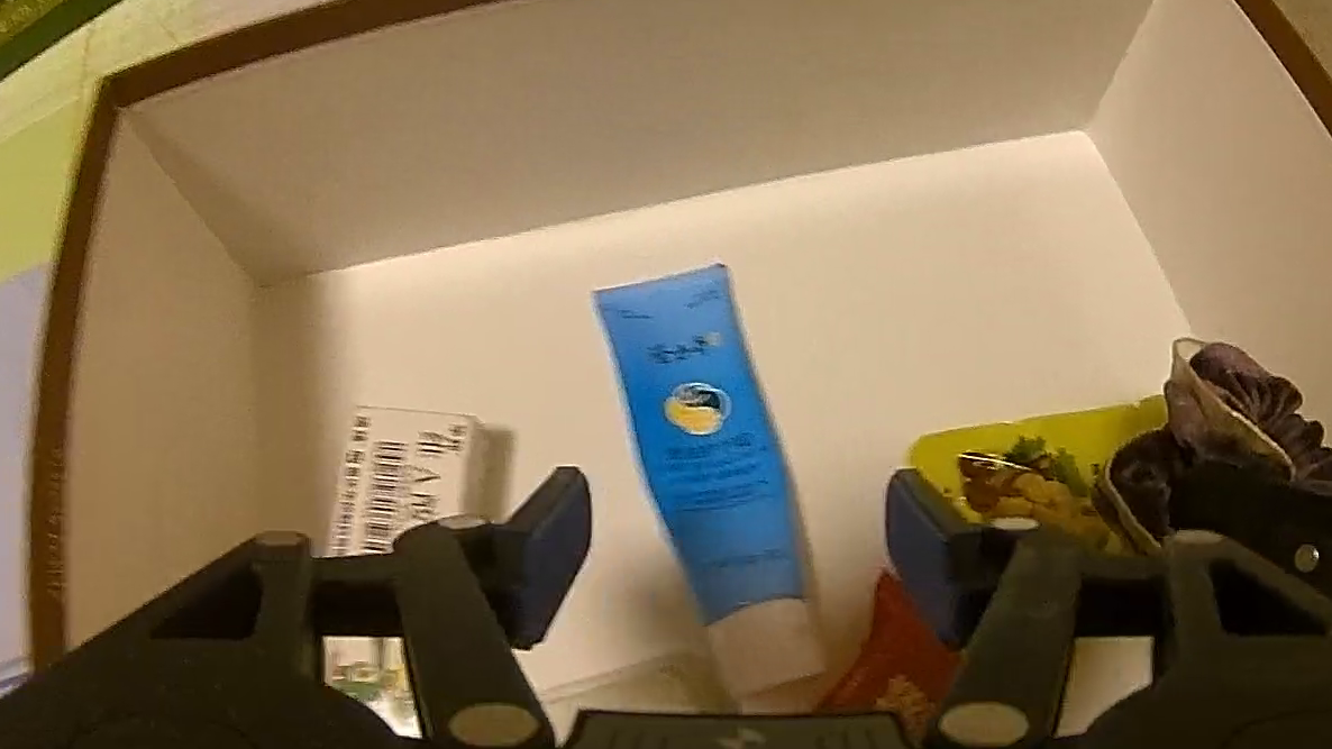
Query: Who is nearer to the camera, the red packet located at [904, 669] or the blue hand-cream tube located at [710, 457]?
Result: red packet
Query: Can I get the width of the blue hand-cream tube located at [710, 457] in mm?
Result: 39
